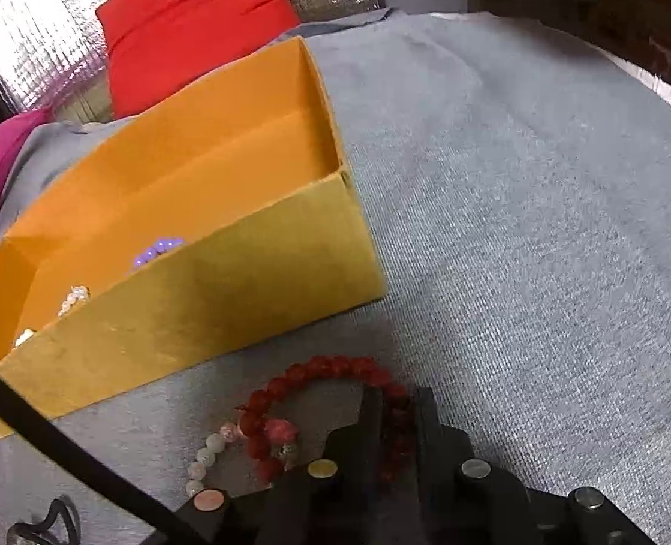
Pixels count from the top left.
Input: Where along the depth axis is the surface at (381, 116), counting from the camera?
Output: 22.9 cm
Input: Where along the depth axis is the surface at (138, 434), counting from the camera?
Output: 14.7 cm
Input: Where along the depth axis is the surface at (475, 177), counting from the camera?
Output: 17.0 cm
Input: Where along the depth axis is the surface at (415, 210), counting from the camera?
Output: 17.1 cm
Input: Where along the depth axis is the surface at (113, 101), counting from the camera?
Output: 58.4 cm
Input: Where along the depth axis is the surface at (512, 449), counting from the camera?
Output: 9.9 cm
